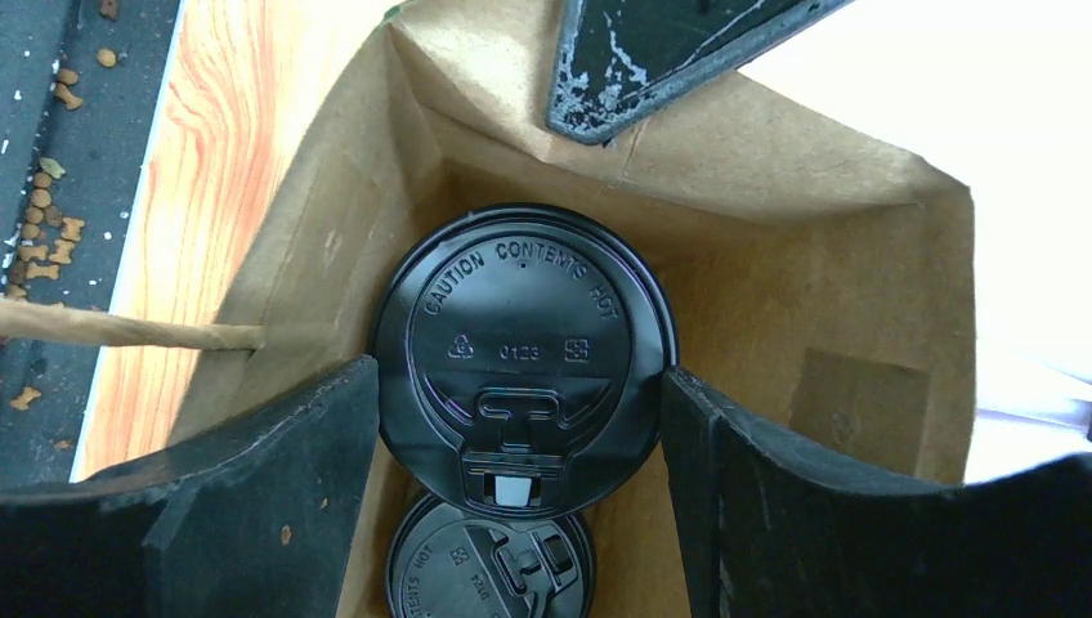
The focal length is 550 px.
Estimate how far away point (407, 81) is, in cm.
12.1
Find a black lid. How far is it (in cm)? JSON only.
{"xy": [524, 348], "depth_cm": 14.3}
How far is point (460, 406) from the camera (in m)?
0.14
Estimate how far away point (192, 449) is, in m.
0.09
